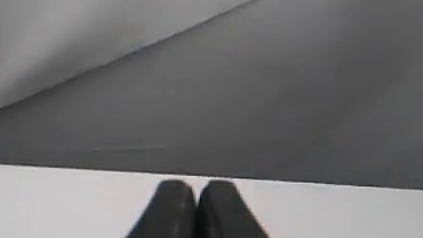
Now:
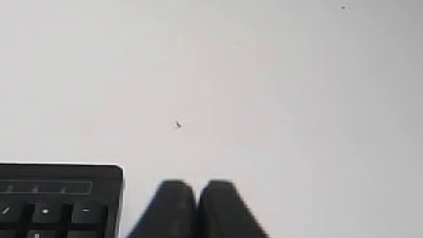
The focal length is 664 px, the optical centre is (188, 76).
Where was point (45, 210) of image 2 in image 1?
out of view
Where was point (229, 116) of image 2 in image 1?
out of view
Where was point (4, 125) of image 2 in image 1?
out of view
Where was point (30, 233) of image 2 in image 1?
out of view
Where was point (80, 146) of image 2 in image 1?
out of view
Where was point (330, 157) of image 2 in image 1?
out of view
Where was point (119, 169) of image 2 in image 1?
out of view
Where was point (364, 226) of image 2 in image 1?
out of view
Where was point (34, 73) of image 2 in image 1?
out of view
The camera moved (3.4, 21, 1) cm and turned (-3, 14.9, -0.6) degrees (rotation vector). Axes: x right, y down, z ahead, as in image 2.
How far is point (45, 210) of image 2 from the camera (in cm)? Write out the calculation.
Match in image 1: out of view, so can't triangulate
Depth by eye ≈ 35.0 cm
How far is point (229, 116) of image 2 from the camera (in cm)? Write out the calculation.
Match in image 1: out of view, so can't triangulate
Depth by eye ≈ 46.4 cm
